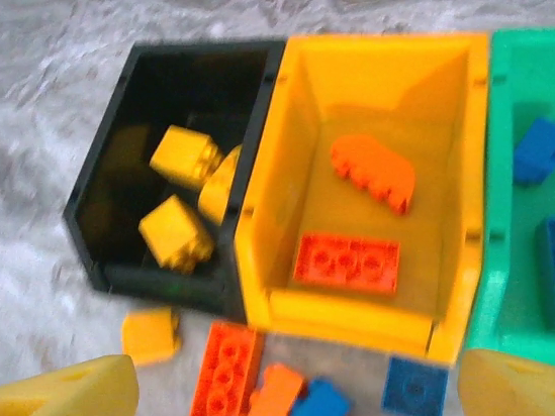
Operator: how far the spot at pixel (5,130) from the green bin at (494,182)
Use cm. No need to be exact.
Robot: 46 centimetres
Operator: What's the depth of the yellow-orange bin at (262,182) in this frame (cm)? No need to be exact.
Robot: 22 centimetres
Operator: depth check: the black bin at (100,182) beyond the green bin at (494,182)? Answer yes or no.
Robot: Yes
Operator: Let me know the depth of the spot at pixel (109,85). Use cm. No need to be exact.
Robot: 41 centimetres
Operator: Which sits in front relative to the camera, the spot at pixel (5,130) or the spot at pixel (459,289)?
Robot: The spot at pixel (459,289)
